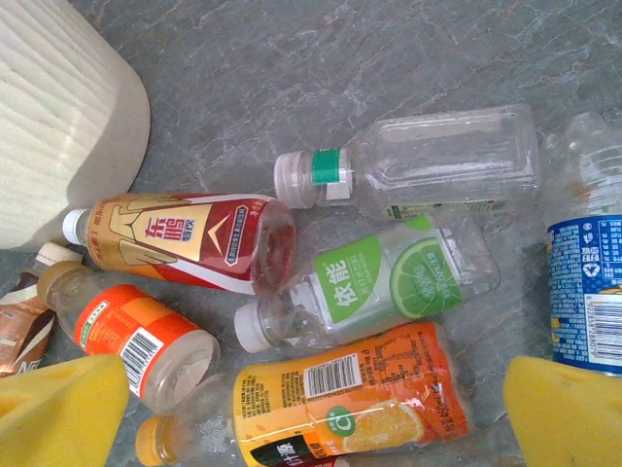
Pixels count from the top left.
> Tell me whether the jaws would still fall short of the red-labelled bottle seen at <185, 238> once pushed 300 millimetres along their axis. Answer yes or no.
no
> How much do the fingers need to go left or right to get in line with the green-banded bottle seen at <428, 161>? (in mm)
right by 66 millimetres
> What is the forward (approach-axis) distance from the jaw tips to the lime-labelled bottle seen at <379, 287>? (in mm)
about 109 millimetres
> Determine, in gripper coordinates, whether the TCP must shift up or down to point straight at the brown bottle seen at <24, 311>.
down
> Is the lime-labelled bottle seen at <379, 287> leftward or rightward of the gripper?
right
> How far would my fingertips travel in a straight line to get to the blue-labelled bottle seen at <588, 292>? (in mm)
about 164 millimetres
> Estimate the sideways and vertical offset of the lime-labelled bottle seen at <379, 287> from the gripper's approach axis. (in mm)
right by 36 millimetres and down by 50 millimetres
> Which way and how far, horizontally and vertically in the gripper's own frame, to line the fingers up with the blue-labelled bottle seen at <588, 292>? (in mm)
right by 135 millimetres and down by 37 millimetres
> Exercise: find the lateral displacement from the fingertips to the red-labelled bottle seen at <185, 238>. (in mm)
left by 84 millimetres
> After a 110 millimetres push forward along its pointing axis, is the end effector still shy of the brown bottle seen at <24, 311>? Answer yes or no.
yes
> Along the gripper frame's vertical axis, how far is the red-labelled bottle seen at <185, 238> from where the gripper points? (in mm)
down by 39 millimetres
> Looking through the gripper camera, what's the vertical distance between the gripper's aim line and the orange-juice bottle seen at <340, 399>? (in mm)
down by 97 millimetres
